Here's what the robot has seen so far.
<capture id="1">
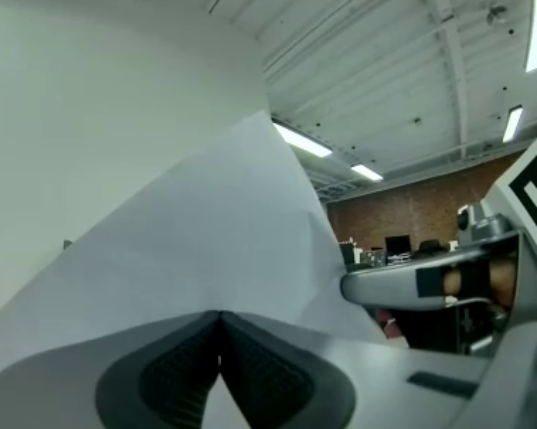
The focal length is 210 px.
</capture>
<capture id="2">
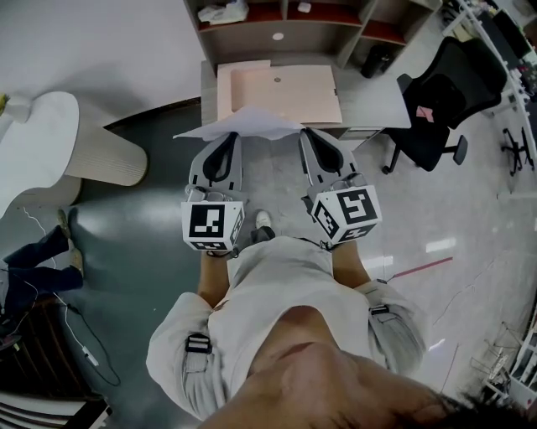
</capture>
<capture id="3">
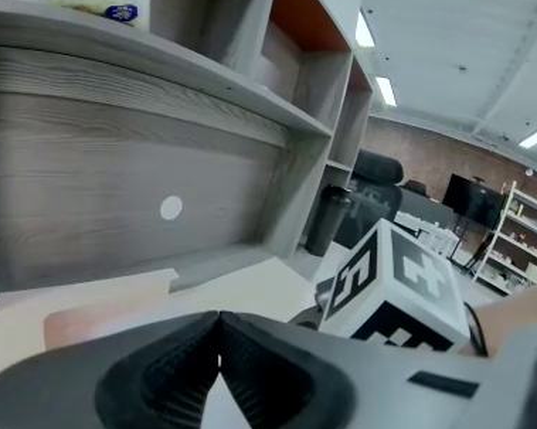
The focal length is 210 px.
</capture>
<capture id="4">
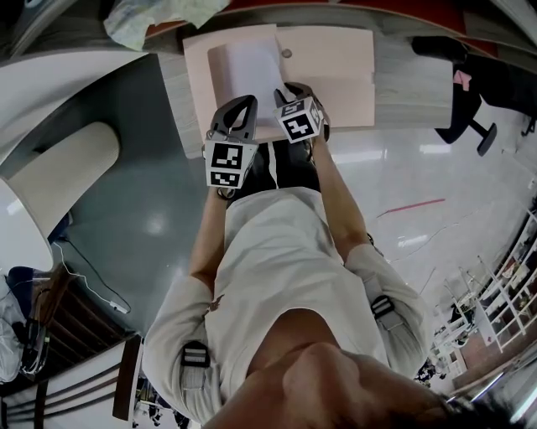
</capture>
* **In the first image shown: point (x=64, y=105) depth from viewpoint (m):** 0.47
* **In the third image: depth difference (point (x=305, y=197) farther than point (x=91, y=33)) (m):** 0.45
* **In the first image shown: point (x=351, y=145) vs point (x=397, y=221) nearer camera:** point (x=351, y=145)
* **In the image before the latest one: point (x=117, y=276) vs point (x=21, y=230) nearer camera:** point (x=21, y=230)
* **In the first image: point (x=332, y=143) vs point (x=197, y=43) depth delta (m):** 2.39
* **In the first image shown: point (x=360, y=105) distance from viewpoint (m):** 2.44
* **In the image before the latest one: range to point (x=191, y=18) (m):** 0.25
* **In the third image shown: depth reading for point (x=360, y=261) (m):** 0.14
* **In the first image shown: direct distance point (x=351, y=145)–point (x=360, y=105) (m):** 1.07
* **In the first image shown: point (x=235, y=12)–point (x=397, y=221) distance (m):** 5.24
